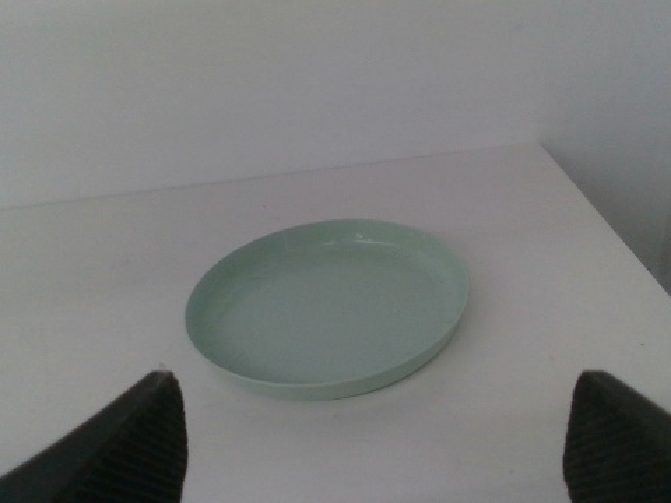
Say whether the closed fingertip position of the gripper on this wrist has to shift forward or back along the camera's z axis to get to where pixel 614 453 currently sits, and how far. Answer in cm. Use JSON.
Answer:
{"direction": "back", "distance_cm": 2.0}

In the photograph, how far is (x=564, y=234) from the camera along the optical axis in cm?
48.6

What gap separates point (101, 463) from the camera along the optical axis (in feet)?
0.278

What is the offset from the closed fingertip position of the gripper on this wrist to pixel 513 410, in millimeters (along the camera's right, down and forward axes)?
(87, 53, 219)

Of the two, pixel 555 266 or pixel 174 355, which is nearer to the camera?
pixel 174 355

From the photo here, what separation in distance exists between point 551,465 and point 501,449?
25 mm

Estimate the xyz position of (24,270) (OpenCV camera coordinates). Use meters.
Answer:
(-0.252, 0.015, 0.519)

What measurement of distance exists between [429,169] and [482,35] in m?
0.130

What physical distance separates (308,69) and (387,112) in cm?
8.8

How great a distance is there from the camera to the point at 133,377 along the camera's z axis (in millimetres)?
392

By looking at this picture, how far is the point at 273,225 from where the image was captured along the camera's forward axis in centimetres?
54.7

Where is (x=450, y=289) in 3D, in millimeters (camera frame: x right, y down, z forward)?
(77, 26, 423)

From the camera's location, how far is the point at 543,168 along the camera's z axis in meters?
0.592

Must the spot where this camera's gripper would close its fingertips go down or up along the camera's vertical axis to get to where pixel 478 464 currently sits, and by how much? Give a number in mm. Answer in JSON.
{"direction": "down", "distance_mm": 74}

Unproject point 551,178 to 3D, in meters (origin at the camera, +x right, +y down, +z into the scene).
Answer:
(0.196, -0.067, 0.574)

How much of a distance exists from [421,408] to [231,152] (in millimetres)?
373

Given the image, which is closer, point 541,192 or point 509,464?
point 509,464

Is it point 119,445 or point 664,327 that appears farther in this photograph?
point 664,327

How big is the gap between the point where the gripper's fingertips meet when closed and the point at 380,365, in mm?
258

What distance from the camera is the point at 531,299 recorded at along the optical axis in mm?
416

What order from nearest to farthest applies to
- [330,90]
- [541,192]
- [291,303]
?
[291,303] → [541,192] → [330,90]

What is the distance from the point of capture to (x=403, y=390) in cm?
35.7

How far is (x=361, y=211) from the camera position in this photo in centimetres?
55.3

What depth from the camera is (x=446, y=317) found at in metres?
0.401

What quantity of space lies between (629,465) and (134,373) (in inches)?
13.70

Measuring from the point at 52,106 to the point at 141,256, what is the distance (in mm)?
193

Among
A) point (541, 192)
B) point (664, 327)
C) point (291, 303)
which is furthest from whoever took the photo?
point (541, 192)
